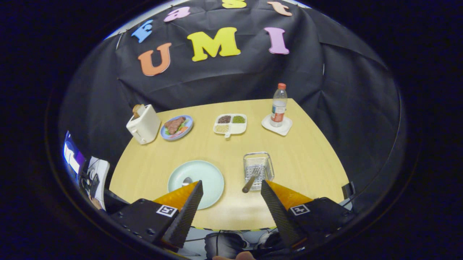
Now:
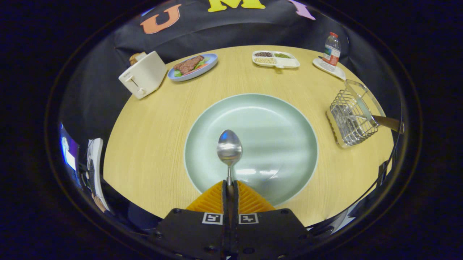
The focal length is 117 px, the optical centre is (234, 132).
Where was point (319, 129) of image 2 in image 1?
[236, 181]
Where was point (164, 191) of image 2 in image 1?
hidden
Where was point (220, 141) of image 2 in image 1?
[183, 182]
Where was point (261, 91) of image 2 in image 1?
[210, 156]
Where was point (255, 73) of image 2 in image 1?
[212, 141]
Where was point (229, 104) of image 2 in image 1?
[189, 165]
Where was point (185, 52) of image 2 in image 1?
[174, 103]
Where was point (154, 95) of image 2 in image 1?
[151, 144]
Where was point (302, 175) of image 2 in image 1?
[215, 202]
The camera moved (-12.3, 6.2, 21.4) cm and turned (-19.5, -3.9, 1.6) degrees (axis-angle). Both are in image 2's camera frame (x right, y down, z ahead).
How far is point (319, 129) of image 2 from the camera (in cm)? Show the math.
Match in image 1: (236, 181)
Lens distortion: too large to triangulate
Estimated depth ≈ 17.6 cm
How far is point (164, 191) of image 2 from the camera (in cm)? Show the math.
Match in image 1: hidden, so can't triangulate
Estimated depth ≈ 16.1 cm
